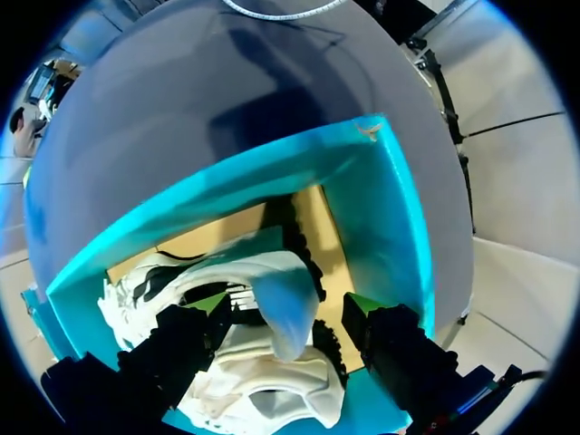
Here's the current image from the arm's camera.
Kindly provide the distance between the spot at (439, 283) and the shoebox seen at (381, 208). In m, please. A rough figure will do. approx. 0.25 metres
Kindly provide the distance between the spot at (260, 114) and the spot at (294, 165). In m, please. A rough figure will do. approx. 0.16 metres
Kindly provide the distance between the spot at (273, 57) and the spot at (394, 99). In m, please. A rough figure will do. approx. 0.17 metres
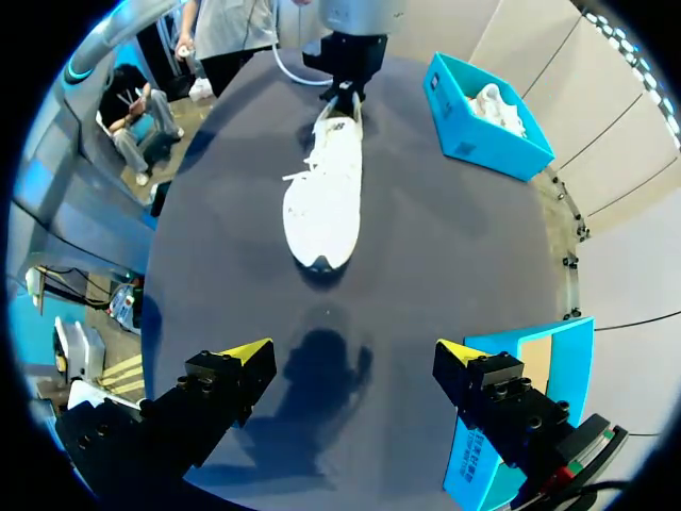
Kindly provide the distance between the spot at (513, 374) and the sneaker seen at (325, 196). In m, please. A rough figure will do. approx. 0.28 metres
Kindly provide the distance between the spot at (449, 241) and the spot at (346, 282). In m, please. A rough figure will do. approx. 0.21 metres
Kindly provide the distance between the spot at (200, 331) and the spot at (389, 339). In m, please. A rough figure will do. approx. 0.33 metres
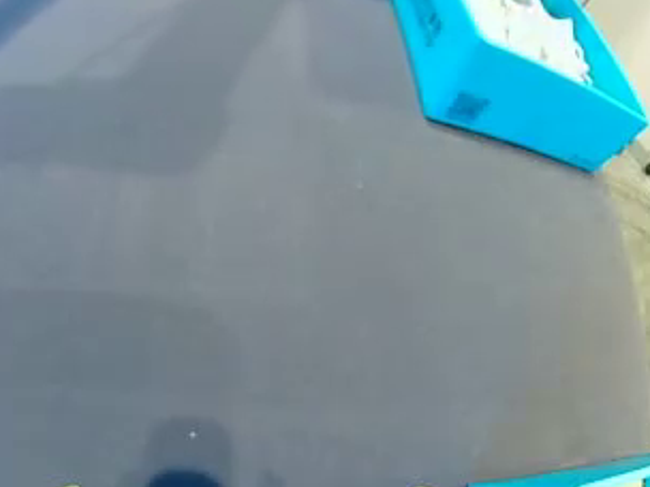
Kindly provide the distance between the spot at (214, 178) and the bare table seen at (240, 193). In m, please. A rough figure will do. approx. 0.03 metres
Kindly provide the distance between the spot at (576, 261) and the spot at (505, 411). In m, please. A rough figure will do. approx. 0.23 metres
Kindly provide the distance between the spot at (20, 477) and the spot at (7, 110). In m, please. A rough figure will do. approx. 0.39 metres
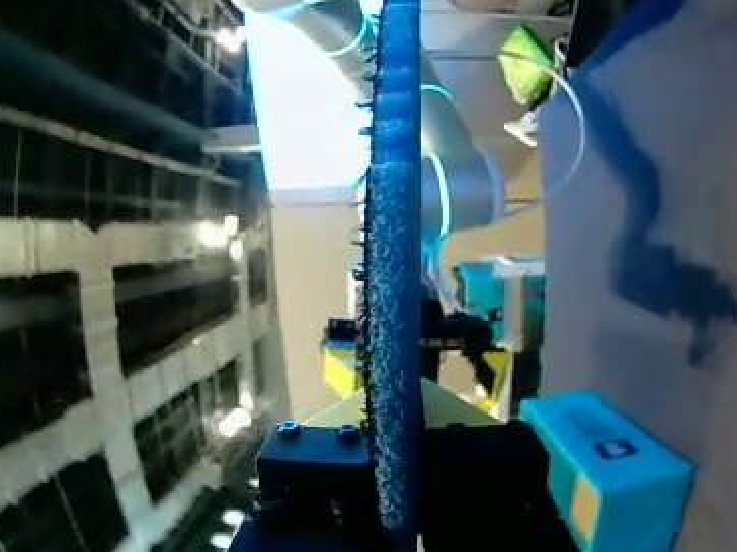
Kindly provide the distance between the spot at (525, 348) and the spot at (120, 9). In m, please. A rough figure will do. approx. 5.11 metres
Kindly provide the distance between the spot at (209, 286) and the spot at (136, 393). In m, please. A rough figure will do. approx. 1.99 metres
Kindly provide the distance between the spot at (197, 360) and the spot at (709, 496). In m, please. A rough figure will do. approx. 6.05 metres
